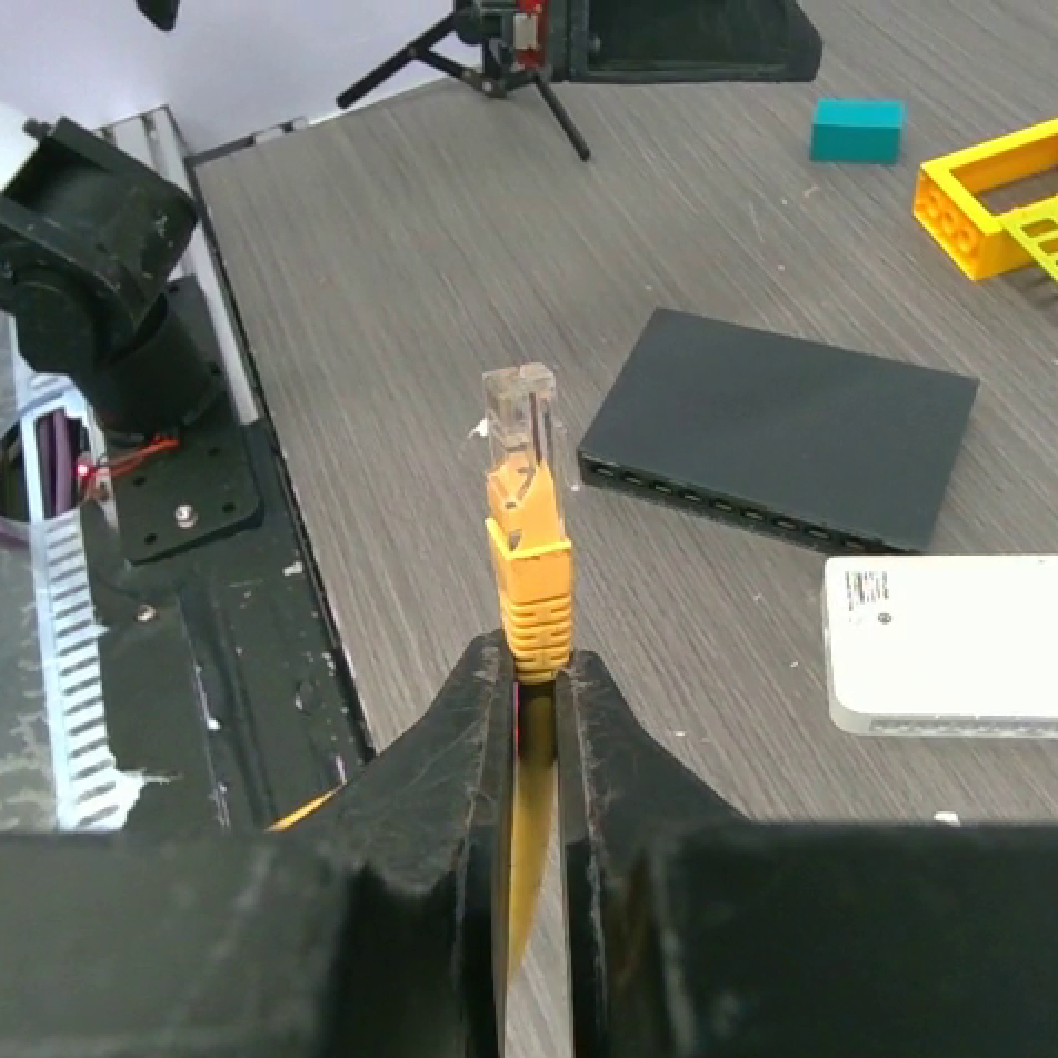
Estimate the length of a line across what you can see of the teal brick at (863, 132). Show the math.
Actual size ≈ 4.9 cm
Opposite edges: (812, 132), (901, 132)
Apparent size = 901 − 812 = 89 px
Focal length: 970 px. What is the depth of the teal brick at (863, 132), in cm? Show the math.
Distance from the camera = focal length × actual size ÷ apparent size = 970 × 4.9 ÷ 89 = 53.4 cm
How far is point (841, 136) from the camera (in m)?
0.552
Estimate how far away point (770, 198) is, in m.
0.556
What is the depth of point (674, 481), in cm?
42.5
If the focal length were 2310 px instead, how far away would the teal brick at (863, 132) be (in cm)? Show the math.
Distance from the camera = focal length × actual size ÷ apparent size = 2310 × 4.9 ÷ 89 = 127.2 cm
